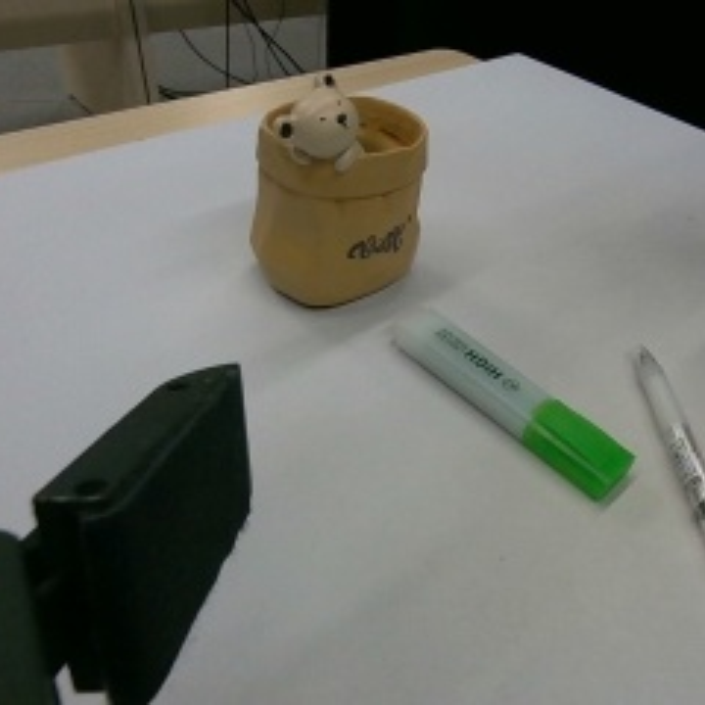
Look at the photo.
**how long the green glue stick near (588, 459) is, in inches?**
4.7

**Does the green glue stick near (588, 459) stretch wider than 2 in? True or false?**
false

**In this picture, how far from the camera is the tan pouch-shaped holder, in inches?**
11.2

